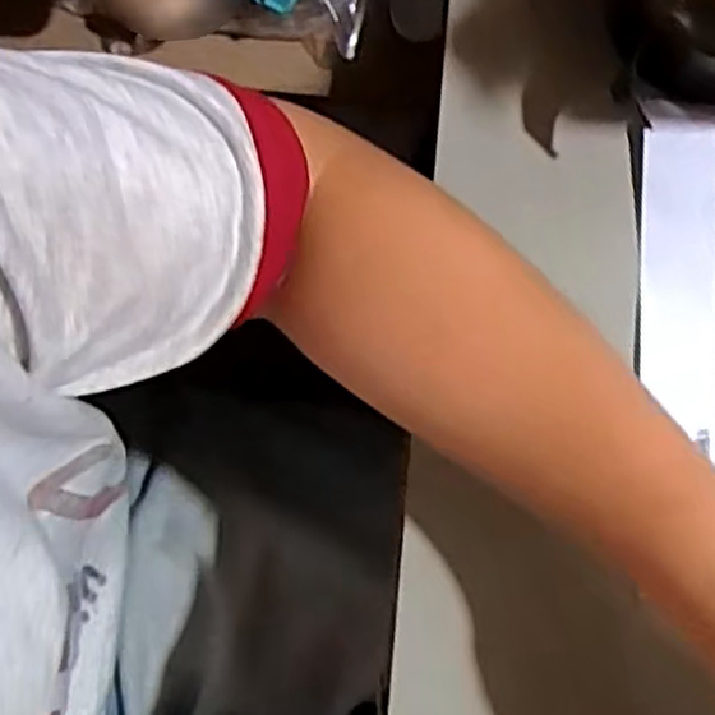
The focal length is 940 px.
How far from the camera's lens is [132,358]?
318mm

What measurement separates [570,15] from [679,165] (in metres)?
0.081

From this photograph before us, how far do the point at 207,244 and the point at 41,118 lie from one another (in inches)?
2.59

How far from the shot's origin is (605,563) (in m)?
0.377

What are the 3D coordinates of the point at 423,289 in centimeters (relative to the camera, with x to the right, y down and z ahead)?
(2.2, -2.3, 30.9)

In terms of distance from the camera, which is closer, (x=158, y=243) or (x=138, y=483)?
(x=158, y=243)

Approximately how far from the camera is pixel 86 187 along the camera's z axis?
0.865 feet

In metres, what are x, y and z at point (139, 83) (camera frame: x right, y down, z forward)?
(-0.069, -0.088, 0.293)

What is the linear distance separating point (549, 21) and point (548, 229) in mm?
93

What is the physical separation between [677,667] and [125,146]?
0.273m

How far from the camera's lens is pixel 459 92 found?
39.1 centimetres

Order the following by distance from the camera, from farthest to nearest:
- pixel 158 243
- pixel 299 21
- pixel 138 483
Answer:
pixel 138 483
pixel 299 21
pixel 158 243

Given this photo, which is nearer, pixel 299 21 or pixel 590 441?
pixel 590 441

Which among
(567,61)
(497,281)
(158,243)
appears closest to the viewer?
(158,243)

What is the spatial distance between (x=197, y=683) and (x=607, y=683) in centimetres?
24.8

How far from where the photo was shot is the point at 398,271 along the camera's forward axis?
308mm

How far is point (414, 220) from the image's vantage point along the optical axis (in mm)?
316

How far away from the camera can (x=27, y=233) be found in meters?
0.254

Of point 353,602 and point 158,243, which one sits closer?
point 158,243

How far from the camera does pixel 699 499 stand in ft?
0.963

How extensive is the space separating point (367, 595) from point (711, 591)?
0.800 ft

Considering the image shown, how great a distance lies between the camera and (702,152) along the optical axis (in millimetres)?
370

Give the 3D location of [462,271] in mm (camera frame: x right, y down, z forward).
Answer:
(36, -30, 313)
